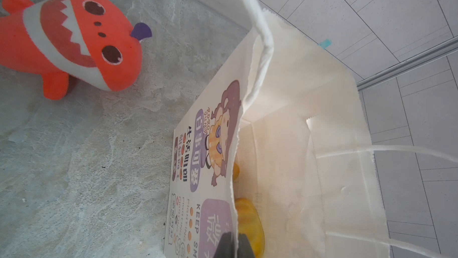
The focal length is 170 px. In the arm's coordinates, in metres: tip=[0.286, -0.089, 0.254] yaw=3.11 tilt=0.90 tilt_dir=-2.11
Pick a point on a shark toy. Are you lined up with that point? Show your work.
Shark toy: at (70, 39)
Where the gripper would land if lowered vertically: (209, 227)
Error right in the picture ≈ -0.138 m
Error up in the picture ≈ 0.193 m
Picture right, in the arm's axes = (cos(yaw), sin(yaw)) = (cos(3.11), sin(3.11)) = (-1.000, 0.032)
Picture up, in the arm's axes = (-sin(yaw), cos(yaw)) = (-0.032, -1.000)
Move = error right × picture right + error up × picture up = -0.138 × (-1.000, 0.032) + 0.193 × (-0.032, -1.000) = (0.132, -0.197) m
Target = tip + move = (0.286, -0.089) + (0.132, -0.197) = (0.418, -0.286) m
Distance to move = √(0.132² + (-0.197)²) = 0.237 m
Lined up (within 0.02 m)? 0.237 ≥ 0.02, so no
